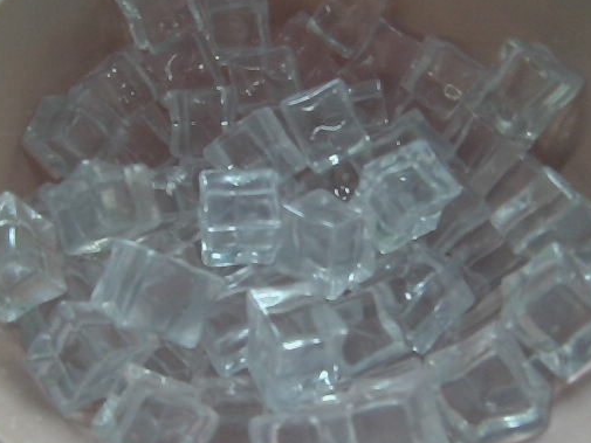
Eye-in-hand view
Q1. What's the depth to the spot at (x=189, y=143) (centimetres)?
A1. 20.4 centimetres, roughly.

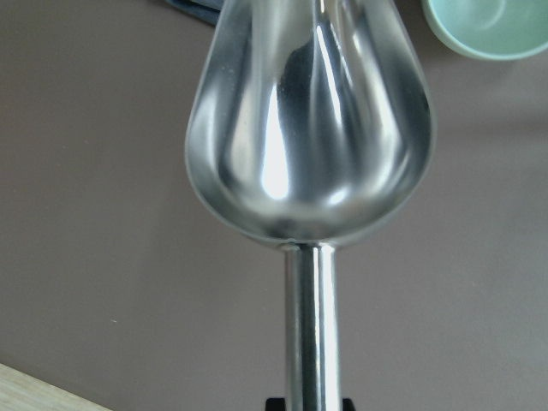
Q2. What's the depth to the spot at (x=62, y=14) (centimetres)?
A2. 38.3 centimetres, roughly.

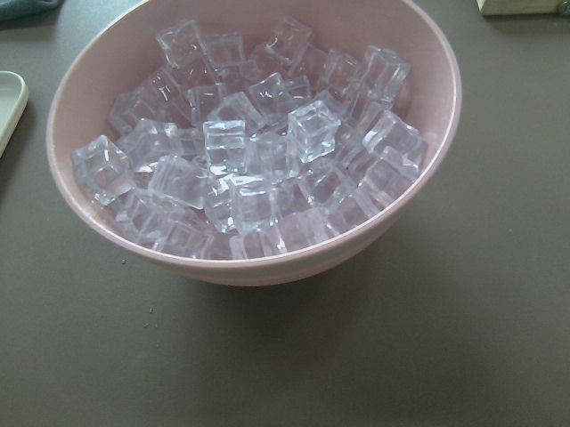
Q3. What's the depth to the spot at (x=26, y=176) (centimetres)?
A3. 32.2 centimetres, roughly.

